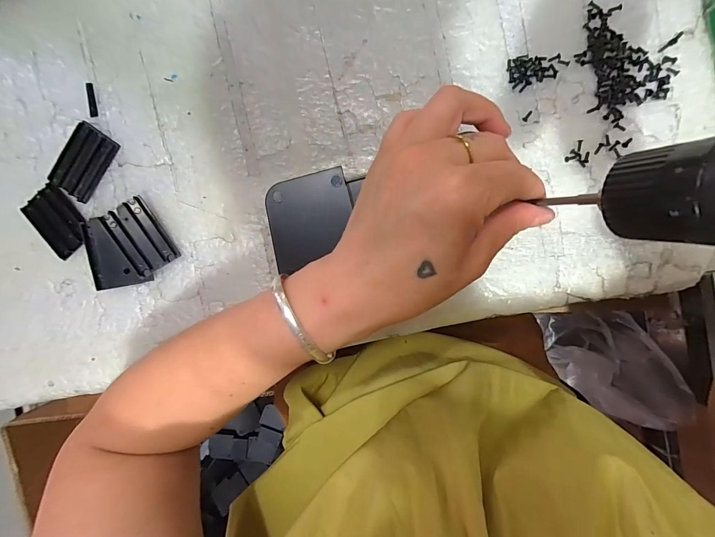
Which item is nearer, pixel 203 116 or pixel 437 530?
pixel 437 530

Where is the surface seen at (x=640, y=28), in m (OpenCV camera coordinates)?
(0.196, -0.166, 0.238)

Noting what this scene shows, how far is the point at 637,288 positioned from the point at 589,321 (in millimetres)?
654

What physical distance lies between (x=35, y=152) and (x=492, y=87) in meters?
0.363

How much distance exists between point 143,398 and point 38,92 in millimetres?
263

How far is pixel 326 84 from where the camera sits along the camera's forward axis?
256mm

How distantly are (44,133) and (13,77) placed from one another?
52 millimetres

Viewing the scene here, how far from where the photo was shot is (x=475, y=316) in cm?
26.5

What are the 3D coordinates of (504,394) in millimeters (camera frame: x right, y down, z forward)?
(113, 96, 263)

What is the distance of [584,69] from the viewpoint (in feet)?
0.797

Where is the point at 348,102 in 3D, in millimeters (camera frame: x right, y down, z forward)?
(-7, -125, 258)

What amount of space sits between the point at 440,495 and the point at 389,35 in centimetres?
29.6

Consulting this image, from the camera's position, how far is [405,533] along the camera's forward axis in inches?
6.26

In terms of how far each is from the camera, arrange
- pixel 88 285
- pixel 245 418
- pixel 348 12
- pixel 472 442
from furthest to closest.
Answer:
pixel 245 418 → pixel 88 285 → pixel 348 12 → pixel 472 442

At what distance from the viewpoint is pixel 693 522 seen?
0.147 meters

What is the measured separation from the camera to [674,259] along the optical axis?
0.805ft

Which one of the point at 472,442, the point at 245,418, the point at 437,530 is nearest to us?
the point at 437,530

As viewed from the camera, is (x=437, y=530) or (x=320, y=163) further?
(x=320, y=163)

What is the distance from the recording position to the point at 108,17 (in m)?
0.264

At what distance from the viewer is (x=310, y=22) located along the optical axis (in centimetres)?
25.5

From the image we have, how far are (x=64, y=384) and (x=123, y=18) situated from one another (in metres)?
0.300

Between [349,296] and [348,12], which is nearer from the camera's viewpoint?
[349,296]

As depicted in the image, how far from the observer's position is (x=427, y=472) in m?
0.185
